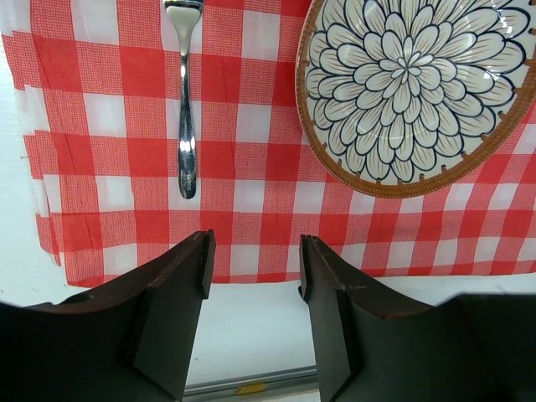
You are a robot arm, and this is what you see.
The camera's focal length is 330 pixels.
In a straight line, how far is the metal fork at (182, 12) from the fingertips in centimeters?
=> 16.9 cm
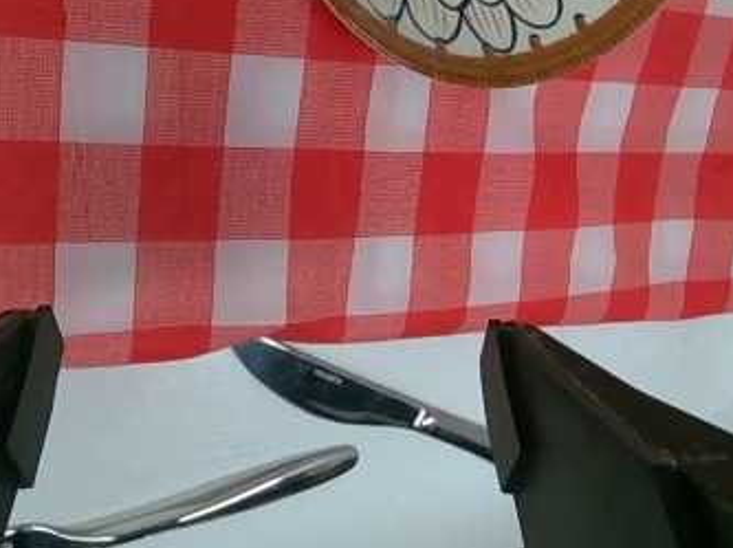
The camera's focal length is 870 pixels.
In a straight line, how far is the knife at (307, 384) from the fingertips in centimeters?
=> 21.3 cm
